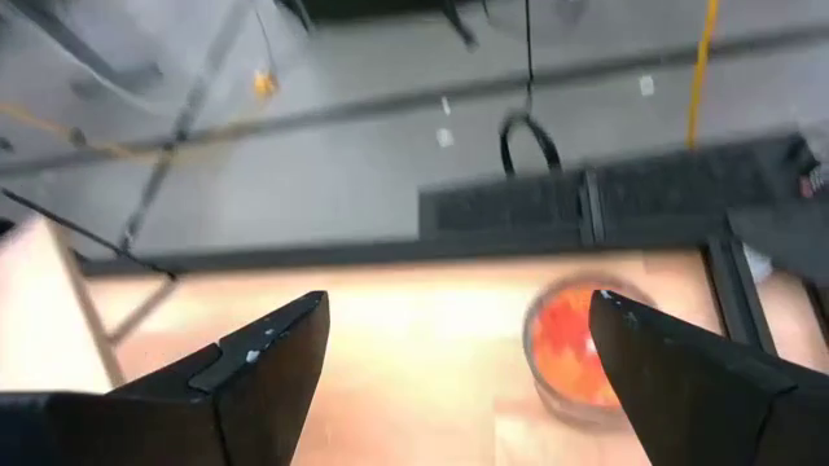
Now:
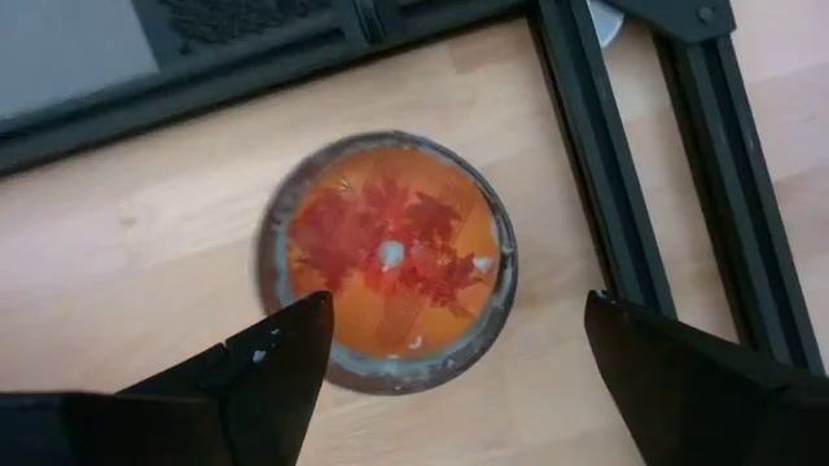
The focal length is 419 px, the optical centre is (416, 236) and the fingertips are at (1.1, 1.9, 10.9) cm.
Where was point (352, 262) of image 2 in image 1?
[569, 344]
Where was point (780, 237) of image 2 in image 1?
out of view
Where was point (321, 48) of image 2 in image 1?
[565, 238]
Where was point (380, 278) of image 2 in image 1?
[582, 357]
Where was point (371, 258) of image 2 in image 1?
[578, 344]
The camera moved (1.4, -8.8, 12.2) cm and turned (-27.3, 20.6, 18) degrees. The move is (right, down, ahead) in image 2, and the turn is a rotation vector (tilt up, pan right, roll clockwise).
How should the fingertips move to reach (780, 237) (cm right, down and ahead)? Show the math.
Same point in image 1: out of view, so can't triangulate
Estimated depth ~ 19.0 cm
Right of the camera ~ 16.8 cm
Down from the camera ~ 0.0 cm
Offset = (right, down, depth) - fingertips = (16.8, 0.0, 19.0) - (1.1, 1.9, 10.9) = (15.7, -1.9, 8.1) cm
If I closed now, would that point be between the fingertips? no
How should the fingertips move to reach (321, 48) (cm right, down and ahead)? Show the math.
Same point in image 1: (565, 238)
Lens distortion: small
Corrected for the turn = (565, 238) rotated by (27.3, -20.6, -18) degrees = (376, 2)
Parallax in x = 376 - 321 = 55 px
Pixels from centre = 376 - 416 = -40 px
Depth = (focal length * move right - pixels from centre * move ahead) / parallax = (419 * 1.4 - (-40) * 12.2) / 55 = (586.6 - (-488)) / 55 = 1074.6 / 55 = 19.5 cm
Right of the camera = (x - centre x) * depth / focal length = (321 - 416) * 19.5 / 419 = -4.4 cm
Down from the camera = (y - centre y) * depth / focal length = (48 - 236) * 19.5 / 419 = -8.7 cm
Offset = (right, down, depth) - fingertips = (-4.4, -8.7, 19.5) - (1.1, 1.9, 10.9) = (-5.5, -10.6, 8.6) cm
If I closed now, would that point be between the fingertips? no
